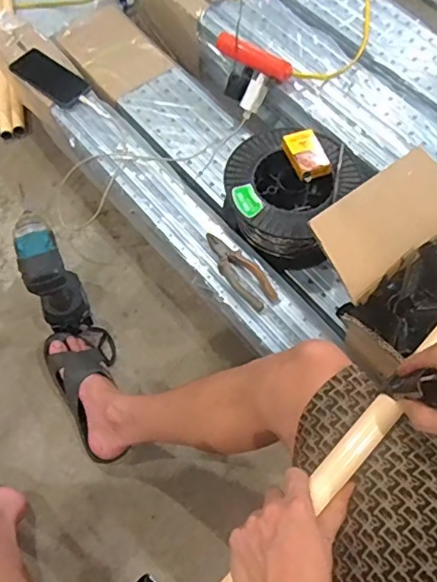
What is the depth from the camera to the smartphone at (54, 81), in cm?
105.0
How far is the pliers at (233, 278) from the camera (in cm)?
88.4
